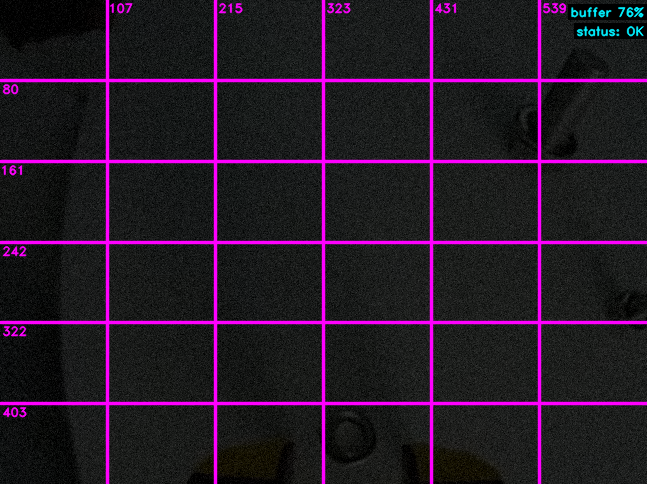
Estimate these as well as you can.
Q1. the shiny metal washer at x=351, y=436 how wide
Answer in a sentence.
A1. The physical width of the shiny metal washer at x=351, y=436 comes out to 0.8 inches.

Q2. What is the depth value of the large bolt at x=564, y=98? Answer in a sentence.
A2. The distance between the lens and the large bolt at x=564, y=98 is 4.9 inches.

